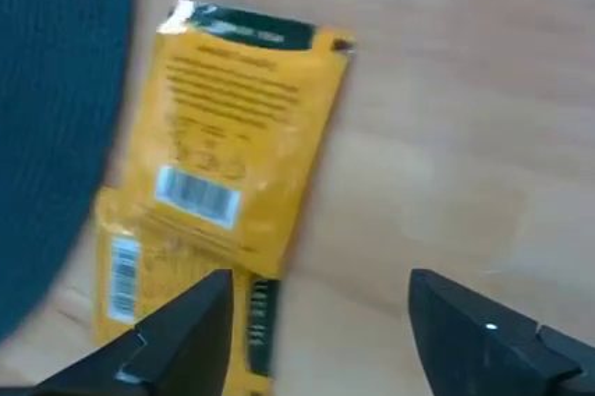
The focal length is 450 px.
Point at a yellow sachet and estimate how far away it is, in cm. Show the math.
Pixel: (248, 66)
Edge pixels: (191, 242), (262, 16)
Span in pixels = sqrt((262 - 191)^2 + (242 - 16)^2) = 237 px
Real span: about 7.4 cm
Distance from the camera = focal length * real span / span in pixels = 450 * 7.4 / 237 = 14.1 cm
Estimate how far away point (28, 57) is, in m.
0.174
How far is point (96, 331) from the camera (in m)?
0.172
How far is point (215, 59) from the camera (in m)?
0.140
